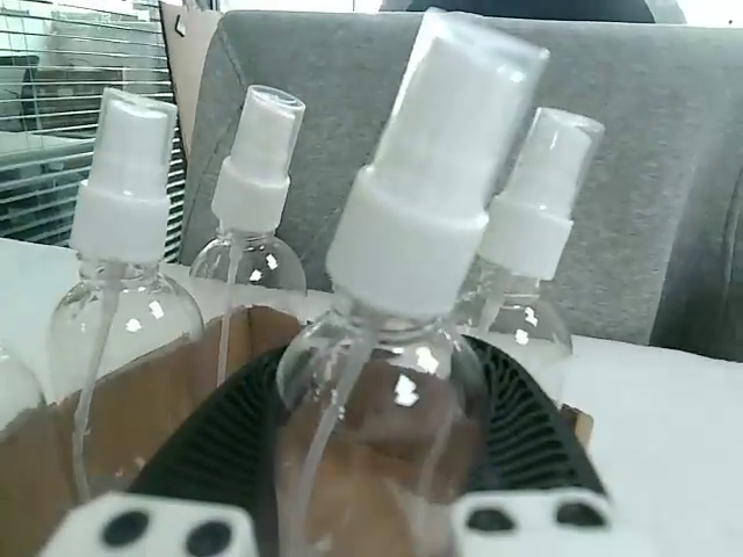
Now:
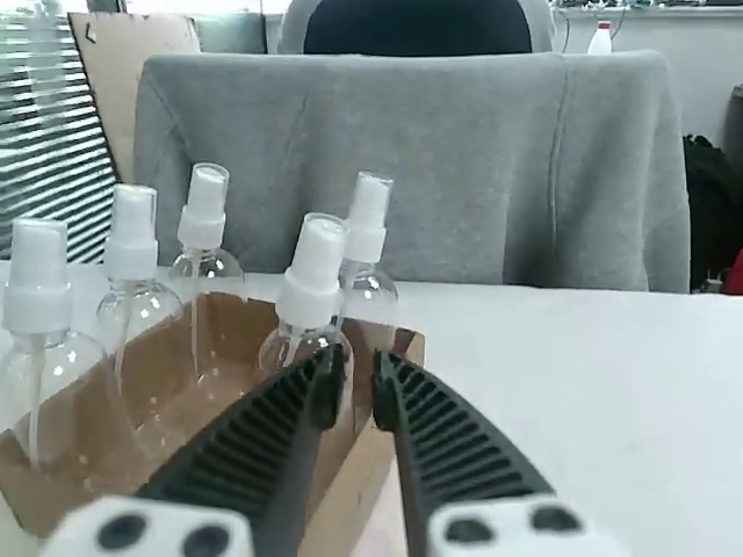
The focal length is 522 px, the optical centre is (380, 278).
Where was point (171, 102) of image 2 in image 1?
[244, 67]
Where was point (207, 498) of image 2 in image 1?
on the gripper
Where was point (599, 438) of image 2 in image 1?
out of view
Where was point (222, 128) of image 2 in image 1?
hidden
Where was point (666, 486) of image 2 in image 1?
out of view
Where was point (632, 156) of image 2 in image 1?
out of view
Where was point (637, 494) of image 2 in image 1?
out of view
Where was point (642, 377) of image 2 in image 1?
out of view
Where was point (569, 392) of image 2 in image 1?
out of view
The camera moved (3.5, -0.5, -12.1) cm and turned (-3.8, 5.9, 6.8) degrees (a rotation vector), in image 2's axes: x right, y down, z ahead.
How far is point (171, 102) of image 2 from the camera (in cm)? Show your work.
In image 1: (244, 67)
Lens distortion: small
Without the rotation = (244, 67) rotated by (3.8, -5.9, -6.8) degrees = (152, 39)
Parallax in y = 39 − 102 = -63 px
Pixels from centre = 39 − 278 = -239 px
Depth = (focal length × move down − pixels from centre × move ahead) / parallax = (522 × (-0.5) − (-239) × (-12.1)) / (-63) = (-261 − 2891.9) / (-63) = -3152.9 / (-63) = 50.0 cm
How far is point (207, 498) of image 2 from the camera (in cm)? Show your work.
In image 1: it moves with the camera, so can't triangulate
Depth by eye ≈ 8.2 cm
